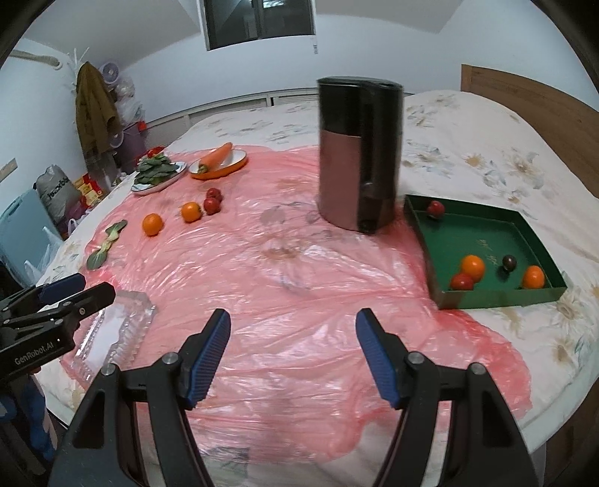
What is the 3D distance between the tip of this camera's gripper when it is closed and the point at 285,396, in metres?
0.098

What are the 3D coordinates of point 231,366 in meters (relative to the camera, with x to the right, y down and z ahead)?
(-0.058, 0.108, 0.194)

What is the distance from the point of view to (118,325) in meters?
0.244

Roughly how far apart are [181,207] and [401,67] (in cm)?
213.4

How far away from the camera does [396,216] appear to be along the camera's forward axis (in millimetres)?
372

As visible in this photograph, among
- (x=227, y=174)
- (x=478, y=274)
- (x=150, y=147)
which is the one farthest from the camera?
(x=150, y=147)

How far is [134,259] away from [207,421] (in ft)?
1.044

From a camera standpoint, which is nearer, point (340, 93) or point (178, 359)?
point (178, 359)

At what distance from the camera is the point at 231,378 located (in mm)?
184

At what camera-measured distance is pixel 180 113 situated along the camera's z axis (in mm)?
1724

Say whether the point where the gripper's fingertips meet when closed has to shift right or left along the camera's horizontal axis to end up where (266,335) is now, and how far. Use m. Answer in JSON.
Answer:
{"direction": "left", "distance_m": 0.028}

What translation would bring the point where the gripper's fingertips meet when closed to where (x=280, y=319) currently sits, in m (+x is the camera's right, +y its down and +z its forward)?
(-0.014, 0.034, 0.101)

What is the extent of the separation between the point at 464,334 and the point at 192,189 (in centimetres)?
58.2

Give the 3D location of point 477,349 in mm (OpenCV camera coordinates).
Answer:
(186, 99, 160)

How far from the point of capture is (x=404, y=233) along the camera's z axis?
0.332 m

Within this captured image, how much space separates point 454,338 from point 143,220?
534 mm

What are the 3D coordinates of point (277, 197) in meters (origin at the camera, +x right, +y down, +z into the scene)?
(-0.030, -0.103, 0.438)

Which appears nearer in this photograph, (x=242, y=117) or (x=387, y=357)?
(x=387, y=357)

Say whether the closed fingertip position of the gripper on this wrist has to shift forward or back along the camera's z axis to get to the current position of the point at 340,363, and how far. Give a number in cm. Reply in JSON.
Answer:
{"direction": "forward", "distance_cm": 5.8}

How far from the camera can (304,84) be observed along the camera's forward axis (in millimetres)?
1597

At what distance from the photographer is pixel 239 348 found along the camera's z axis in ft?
0.680

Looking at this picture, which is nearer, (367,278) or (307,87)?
(367,278)

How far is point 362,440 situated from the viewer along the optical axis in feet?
0.447

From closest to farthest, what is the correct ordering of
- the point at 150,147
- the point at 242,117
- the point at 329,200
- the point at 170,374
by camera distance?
the point at 170,374
the point at 329,200
the point at 242,117
the point at 150,147

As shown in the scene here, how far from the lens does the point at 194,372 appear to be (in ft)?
0.221

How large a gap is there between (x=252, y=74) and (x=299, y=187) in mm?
1789
